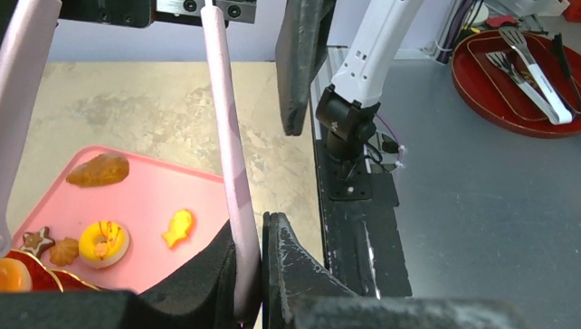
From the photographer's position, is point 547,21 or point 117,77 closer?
point 117,77

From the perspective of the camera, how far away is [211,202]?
0.62m

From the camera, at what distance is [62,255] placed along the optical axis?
0.55m

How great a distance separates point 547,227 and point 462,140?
196 millimetres

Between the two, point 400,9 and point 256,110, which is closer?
point 400,9

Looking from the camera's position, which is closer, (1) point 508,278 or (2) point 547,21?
(1) point 508,278

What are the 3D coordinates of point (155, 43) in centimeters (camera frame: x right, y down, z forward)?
(-28.9, -25.8, 81.4)

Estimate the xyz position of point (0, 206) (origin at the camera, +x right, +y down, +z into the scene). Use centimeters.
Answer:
(-9.3, 1.3, 12.1)

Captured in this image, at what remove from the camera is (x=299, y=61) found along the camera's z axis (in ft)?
0.39

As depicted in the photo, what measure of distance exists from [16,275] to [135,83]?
47.4cm

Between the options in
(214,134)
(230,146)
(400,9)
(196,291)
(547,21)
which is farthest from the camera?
(547,21)

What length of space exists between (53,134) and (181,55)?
0.30 m

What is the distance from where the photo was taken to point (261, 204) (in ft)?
2.06

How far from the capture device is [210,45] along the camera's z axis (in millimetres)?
112

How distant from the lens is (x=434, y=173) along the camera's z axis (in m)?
0.67

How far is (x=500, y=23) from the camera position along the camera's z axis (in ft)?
3.00

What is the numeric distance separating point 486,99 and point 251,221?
2.524ft

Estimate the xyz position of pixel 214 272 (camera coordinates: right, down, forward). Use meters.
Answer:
(-0.017, 0.024, 0.088)

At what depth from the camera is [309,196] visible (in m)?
0.64

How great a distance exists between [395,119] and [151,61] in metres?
0.54

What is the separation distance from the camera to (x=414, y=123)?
29.18 inches

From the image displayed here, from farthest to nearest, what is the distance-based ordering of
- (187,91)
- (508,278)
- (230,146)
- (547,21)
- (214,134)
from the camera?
(547,21) → (187,91) → (214,134) → (508,278) → (230,146)

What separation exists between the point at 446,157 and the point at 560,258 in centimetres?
22.6
